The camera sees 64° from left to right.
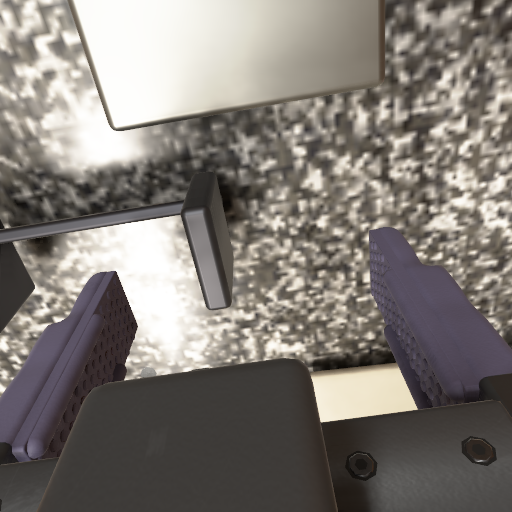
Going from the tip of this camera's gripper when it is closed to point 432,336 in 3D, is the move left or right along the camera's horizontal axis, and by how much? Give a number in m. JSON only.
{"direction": "right", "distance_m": 0.046}

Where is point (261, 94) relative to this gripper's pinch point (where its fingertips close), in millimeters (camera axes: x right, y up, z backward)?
(6, 77, -12)

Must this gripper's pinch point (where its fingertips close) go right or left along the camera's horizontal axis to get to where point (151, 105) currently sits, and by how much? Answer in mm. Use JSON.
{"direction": "left", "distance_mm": 40}

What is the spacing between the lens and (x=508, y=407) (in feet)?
0.250

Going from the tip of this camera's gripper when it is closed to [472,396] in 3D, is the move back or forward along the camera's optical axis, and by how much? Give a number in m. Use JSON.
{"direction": "back", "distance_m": 0.074}

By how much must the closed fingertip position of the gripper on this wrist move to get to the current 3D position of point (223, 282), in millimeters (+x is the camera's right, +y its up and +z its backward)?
(-10, -2, -14)

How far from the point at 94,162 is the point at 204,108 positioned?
2.79 inches

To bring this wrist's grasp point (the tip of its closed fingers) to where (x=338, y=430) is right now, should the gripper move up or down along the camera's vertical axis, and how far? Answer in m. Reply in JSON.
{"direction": "down", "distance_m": 0.020}

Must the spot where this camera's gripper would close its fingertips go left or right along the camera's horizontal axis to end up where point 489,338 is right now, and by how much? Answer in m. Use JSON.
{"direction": "right", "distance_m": 0.057}

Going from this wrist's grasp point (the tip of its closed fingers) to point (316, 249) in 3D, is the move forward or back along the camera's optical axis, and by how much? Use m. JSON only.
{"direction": "forward", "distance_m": 0.077}

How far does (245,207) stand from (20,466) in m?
0.165

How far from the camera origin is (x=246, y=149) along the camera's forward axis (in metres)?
0.205

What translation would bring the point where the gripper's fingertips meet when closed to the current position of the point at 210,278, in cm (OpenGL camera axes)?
(-1.5, 0.0, -1.2)

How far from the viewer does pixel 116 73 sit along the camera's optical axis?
6.46 inches

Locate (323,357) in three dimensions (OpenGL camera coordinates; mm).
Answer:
(46, -69, -277)

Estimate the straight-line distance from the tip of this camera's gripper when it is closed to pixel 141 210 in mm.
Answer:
55

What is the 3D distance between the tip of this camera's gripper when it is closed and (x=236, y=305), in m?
0.098

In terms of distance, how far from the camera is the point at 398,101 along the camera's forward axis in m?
0.196

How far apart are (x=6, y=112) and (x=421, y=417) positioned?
0.214m

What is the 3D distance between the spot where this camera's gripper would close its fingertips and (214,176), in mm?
58
